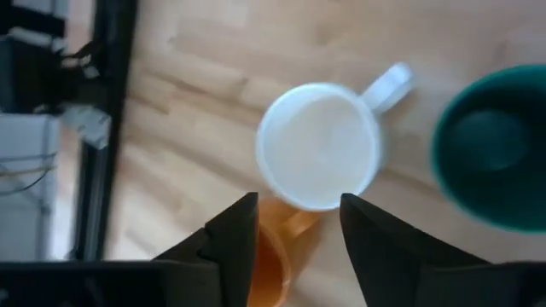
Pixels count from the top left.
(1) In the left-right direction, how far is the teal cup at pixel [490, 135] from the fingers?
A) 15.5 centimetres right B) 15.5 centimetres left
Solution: A) 15.5 centimetres right
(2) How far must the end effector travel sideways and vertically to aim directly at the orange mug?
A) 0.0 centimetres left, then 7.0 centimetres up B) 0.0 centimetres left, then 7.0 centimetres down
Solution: B) 0.0 centimetres left, then 7.0 centimetres down
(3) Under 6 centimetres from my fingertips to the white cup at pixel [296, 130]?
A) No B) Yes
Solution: A) No
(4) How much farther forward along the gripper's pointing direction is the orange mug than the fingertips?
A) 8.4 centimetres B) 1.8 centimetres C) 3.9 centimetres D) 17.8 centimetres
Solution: A) 8.4 centimetres
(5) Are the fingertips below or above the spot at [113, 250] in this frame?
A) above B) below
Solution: A) above
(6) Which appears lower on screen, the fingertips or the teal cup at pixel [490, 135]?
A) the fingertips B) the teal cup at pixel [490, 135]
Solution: A) the fingertips
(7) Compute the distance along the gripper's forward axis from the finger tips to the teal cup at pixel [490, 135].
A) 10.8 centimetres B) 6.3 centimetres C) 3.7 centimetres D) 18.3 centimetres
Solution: A) 10.8 centimetres
